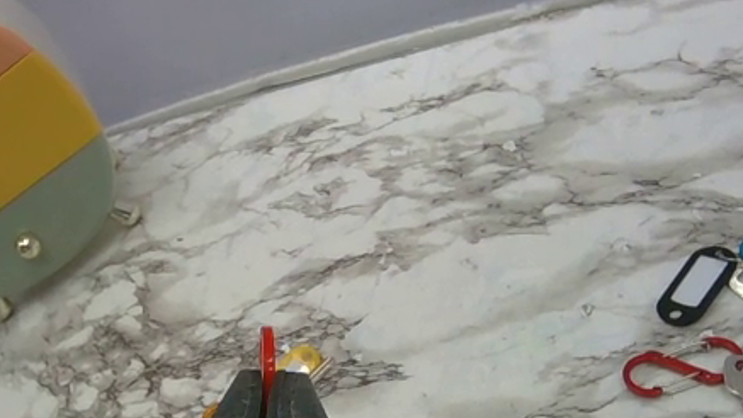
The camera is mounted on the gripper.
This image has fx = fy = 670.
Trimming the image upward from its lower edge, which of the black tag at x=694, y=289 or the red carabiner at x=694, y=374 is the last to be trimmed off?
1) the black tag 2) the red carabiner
1
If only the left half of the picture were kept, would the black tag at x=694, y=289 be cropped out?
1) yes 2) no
1
